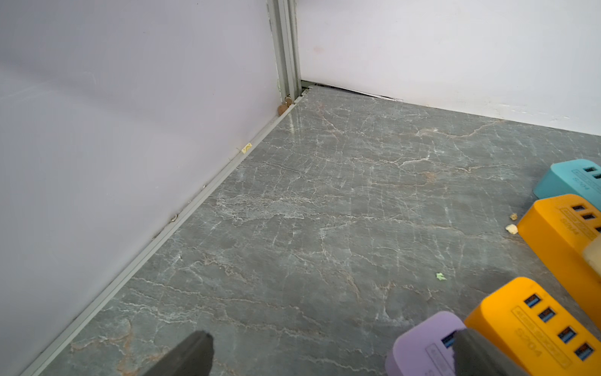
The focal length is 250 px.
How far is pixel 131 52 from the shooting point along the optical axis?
0.259m

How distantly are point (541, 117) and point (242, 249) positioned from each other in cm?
44.0

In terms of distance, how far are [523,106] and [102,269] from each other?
55.3 centimetres

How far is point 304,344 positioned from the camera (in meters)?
0.177

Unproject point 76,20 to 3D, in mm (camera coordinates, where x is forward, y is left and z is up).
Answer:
(220, 170, 120)

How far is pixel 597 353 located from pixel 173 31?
41.9 cm

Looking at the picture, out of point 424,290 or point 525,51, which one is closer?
point 424,290

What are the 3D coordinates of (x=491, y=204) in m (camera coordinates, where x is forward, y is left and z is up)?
(0.242, -0.196, -0.016)

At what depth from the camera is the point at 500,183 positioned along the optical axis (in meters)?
0.260

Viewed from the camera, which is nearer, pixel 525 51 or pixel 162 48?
pixel 162 48

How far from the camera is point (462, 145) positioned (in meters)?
0.314

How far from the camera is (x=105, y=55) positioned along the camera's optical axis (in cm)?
24.1

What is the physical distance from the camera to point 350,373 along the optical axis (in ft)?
0.527

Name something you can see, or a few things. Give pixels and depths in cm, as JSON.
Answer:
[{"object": "purple block", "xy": [419, 365], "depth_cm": 13.2}]

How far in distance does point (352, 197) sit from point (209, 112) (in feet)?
0.707

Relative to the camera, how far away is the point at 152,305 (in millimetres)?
216

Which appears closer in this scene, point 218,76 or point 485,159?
point 485,159

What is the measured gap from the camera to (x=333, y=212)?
0.259 metres
